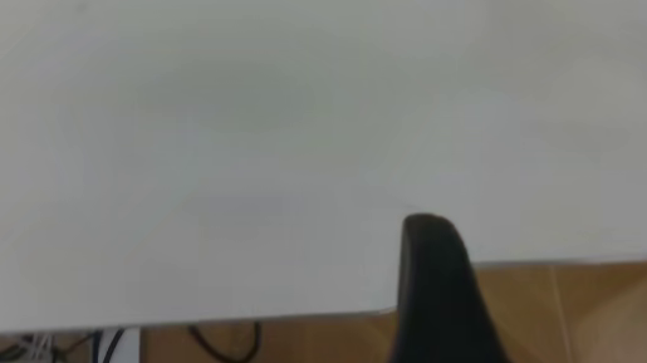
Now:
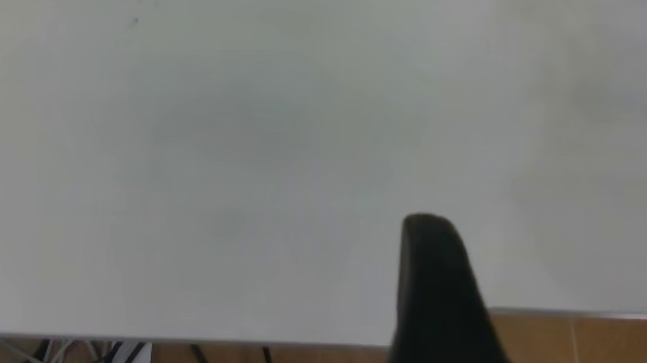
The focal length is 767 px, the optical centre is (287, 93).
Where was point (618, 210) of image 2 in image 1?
[580, 152]
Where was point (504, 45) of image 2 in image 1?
out of view
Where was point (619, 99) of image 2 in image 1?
[575, 42]
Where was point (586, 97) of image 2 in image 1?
[542, 42]
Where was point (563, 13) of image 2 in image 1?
out of view
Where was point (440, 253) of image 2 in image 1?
on the gripper
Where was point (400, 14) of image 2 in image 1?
out of view
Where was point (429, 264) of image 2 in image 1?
on the gripper
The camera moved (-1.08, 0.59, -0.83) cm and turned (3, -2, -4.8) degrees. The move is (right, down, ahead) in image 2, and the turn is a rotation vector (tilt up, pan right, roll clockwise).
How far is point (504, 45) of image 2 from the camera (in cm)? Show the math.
Same point in image 1: out of view, so can't triangulate
Estimated depth: about 55.0 cm
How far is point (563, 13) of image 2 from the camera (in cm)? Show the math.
Same point in image 1: out of view, so can't triangulate
Estimated depth: about 56.2 cm
